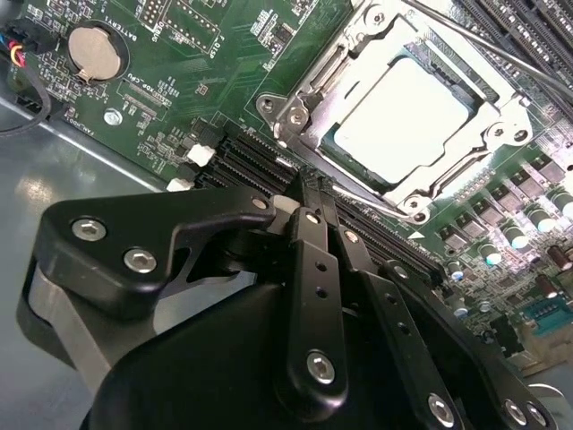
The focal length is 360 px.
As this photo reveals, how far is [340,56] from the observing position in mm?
131

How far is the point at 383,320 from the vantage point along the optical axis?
0.084 meters

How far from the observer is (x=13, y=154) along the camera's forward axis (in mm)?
140

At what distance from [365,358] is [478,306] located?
170 millimetres

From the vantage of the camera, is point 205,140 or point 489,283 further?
point 489,283

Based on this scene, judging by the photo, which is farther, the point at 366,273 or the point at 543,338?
the point at 543,338

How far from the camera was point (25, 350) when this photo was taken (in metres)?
0.248

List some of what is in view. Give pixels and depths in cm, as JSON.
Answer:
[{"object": "cpu cover", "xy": [501, 113], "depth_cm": 14.3}, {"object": "thin metal locking lever", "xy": [483, 40], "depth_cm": 12.9}, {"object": "round coin battery", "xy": [92, 49], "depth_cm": 13.5}, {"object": "green motherboard", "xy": [198, 80], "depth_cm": 14.6}]

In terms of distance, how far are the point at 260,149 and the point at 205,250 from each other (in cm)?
6.7

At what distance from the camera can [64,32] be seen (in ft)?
0.453

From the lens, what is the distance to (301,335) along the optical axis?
0.067 m

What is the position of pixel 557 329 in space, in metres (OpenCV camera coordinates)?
(0.158, 0.067, 0.203)

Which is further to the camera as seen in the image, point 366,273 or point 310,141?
point 310,141

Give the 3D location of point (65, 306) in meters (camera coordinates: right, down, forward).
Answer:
(-0.042, 0.018, 0.068)

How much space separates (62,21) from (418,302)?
16.4 centimetres

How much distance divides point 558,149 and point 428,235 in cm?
6.7

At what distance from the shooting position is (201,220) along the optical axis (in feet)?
0.297

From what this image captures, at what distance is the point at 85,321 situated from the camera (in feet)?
0.214
